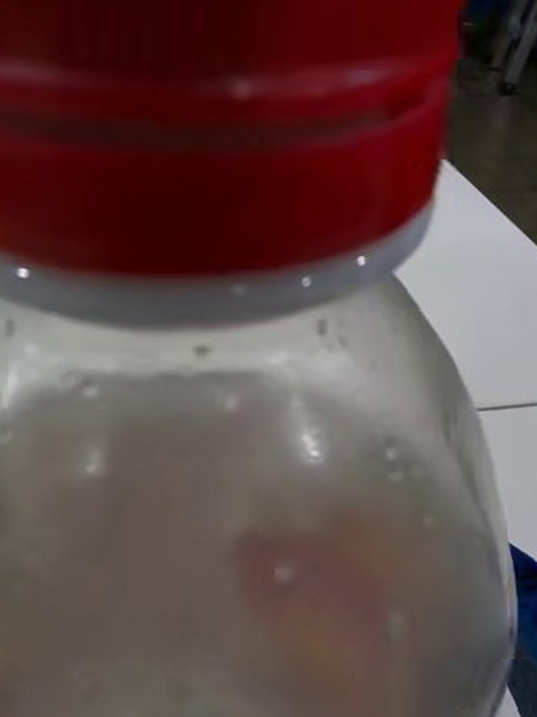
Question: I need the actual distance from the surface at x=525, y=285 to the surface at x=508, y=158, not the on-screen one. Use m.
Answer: The actual distance between the surface at x=525, y=285 and the surface at x=508, y=158 is close to 2.596 m.

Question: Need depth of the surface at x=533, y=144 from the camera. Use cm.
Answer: The surface at x=533, y=144 lies at roughly 290.0 cm from the camera.

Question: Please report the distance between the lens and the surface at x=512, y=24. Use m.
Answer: Relative to the camera, the surface at x=512, y=24 sits at a depth of 3.610 m.

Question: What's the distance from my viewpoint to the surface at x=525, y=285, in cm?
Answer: The z-distance from the camera to the surface at x=525, y=285 is 40.6 cm.

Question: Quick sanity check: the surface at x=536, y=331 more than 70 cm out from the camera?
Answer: no

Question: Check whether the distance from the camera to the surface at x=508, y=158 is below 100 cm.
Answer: no

